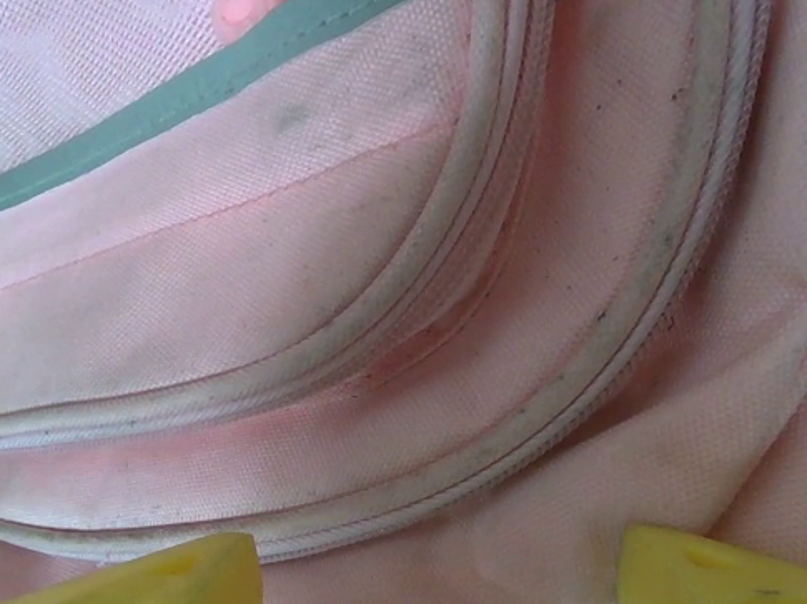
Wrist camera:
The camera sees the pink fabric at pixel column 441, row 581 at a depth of 0.101 meters.
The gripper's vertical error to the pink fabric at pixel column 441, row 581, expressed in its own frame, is 0.009 meters down.
